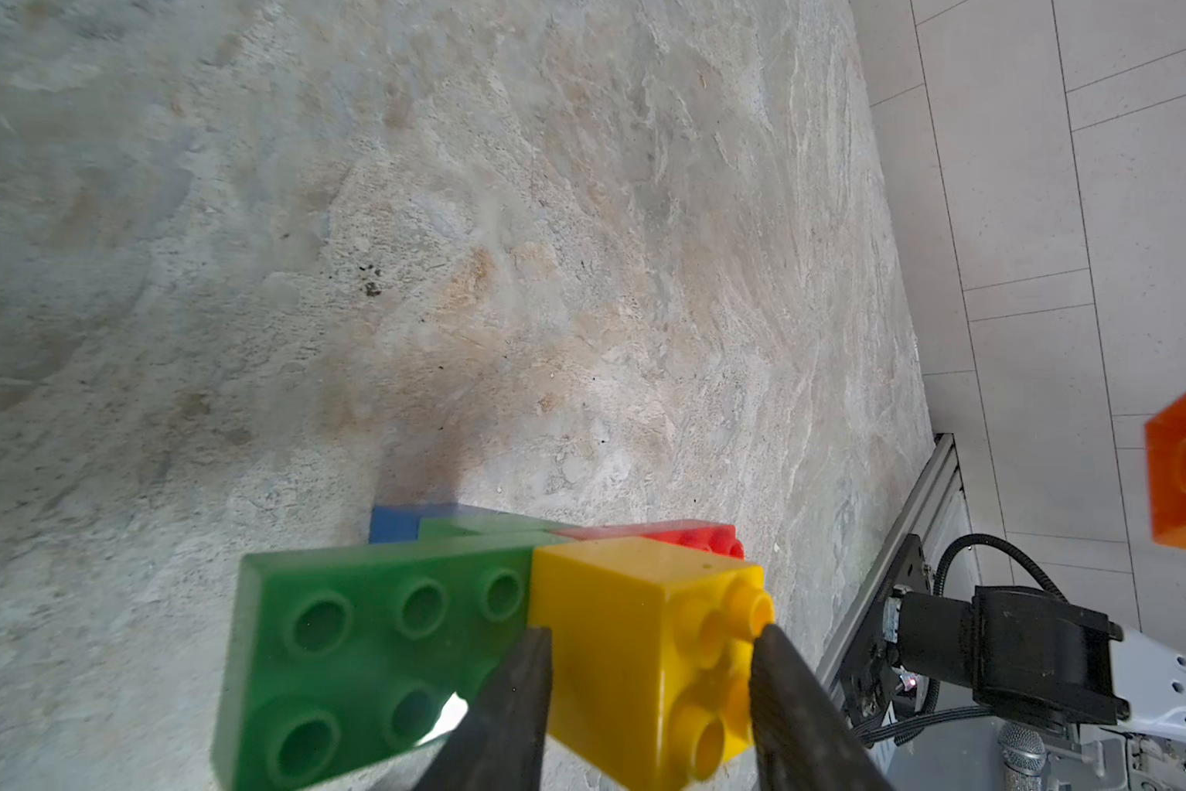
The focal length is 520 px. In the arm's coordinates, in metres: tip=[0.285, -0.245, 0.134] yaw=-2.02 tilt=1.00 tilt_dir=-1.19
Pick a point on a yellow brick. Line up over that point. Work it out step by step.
Yellow brick: pixel (638, 618)
Where the gripper would land: (651, 644)
Error right in the image: about -0.011 m
Error up in the image: about 0.007 m
Image right, in the arm's axes = (cos(yaw), sin(yaw)) = (cos(-2.02), sin(-2.02)) = (-0.434, -0.901)
Image up, in the arm's axes = (-sin(yaw), cos(yaw)) = (0.901, -0.434)
Move = error right * image right + error up * image up = -0.011 * (-0.434, -0.901) + 0.007 * (0.901, -0.434) = (0.011, 0.007) m
New position = tip + move = (0.285, -0.245) + (0.011, 0.007) = (0.296, -0.238) m
Length of the move = sqrt(0.011^2 + 0.007^2) = 0.013 m
Lined up to begin with (within 0.02 m)? 0.013 < 0.02, so yes
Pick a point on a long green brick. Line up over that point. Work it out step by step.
Long green brick: pixel (365, 635)
Where the gripper would land: (651, 644)
Error right in the image: about -0.042 m
Error up in the image: about 0.006 m
Image right, in the arm's axes = (cos(yaw), sin(yaw)) = (cos(-2.02), sin(-2.02)) = (-0.434, -0.901)
Image up, in the arm's axes = (-sin(yaw), cos(yaw)) = (0.901, -0.434)
Move = error right * image right + error up * image up = -0.042 * (-0.434, -0.901) + 0.006 * (0.901, -0.434) = (0.024, 0.035) m
New position = tip + move = (0.285, -0.245) + (0.024, 0.035) = (0.309, -0.210) m
Length of the move = sqrt(0.024^2 + 0.035^2) = 0.042 m
Lined up to begin with (within 0.02 m)? 0.042 >= 0.02, so no
